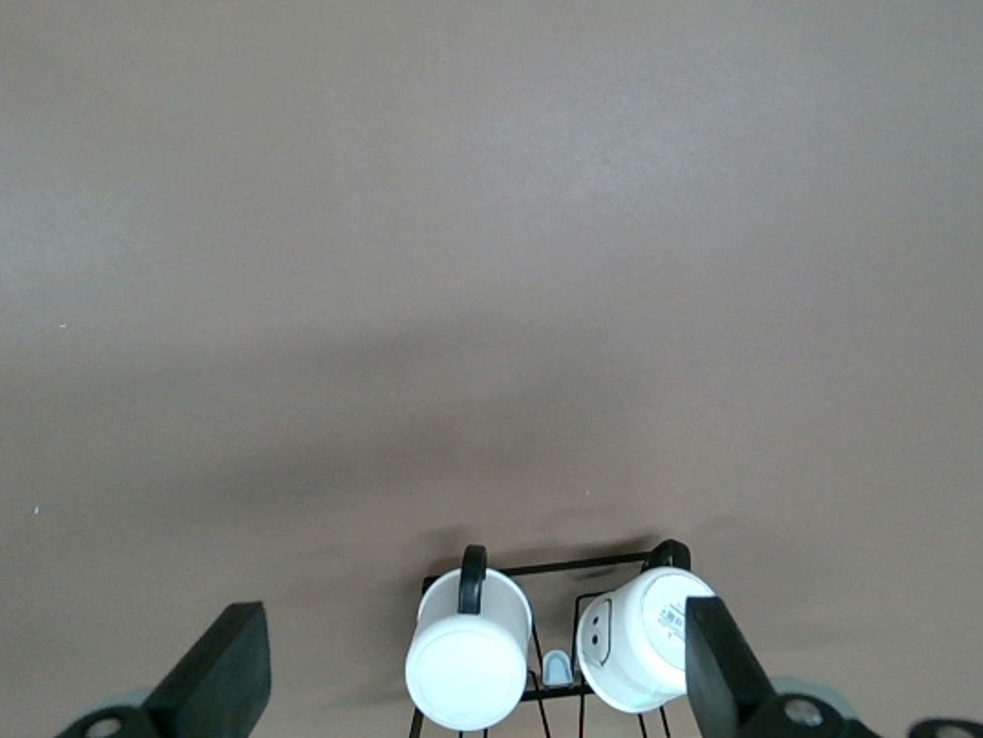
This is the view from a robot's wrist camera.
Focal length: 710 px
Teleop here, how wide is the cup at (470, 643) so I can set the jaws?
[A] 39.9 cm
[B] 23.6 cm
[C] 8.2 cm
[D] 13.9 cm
C
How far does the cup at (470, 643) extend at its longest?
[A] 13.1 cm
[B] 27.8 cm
A
